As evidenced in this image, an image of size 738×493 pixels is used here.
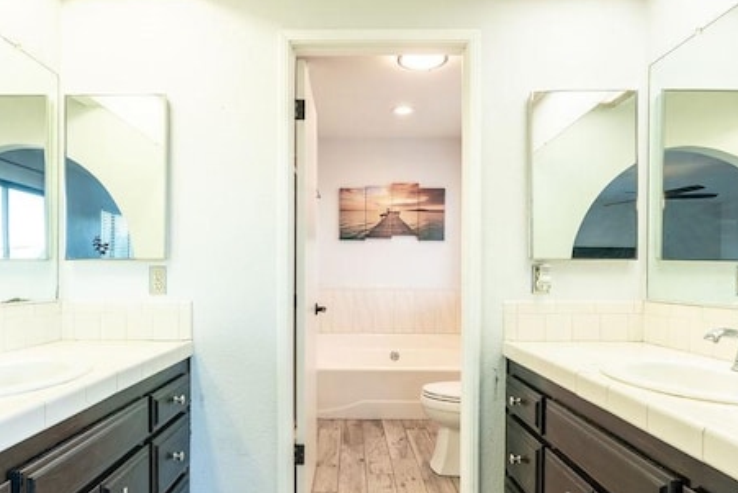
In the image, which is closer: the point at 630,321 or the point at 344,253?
the point at 630,321

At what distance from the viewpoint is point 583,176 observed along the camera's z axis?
6.78 feet

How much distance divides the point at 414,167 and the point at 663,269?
292 centimetres

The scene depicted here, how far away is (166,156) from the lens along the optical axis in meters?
1.96

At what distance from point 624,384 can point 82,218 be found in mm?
1976

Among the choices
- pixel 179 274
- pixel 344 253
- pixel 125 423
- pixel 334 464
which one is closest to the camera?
pixel 125 423

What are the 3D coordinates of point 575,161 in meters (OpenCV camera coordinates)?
(0.82, -0.34, 2.07)

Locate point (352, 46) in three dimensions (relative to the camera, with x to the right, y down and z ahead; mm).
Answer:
(-75, -810, 2065)

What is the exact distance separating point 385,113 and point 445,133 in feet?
2.67

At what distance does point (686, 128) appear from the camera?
1.90 m

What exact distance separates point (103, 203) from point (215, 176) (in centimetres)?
46

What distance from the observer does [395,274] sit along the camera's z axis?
4.60 meters

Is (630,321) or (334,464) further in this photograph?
(334,464)

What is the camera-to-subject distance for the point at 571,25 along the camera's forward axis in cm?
210

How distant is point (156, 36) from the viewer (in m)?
2.01

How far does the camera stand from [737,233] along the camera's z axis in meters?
1.66

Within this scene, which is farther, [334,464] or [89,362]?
[334,464]

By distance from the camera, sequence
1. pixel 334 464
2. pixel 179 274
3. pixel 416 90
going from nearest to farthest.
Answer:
pixel 179 274 → pixel 334 464 → pixel 416 90

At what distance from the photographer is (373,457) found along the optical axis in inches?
117

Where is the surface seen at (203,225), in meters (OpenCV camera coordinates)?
(-0.68, -0.08, 1.98)

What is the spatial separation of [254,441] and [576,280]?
1474 mm

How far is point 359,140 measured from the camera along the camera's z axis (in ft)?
15.3

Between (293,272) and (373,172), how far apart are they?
276 centimetres
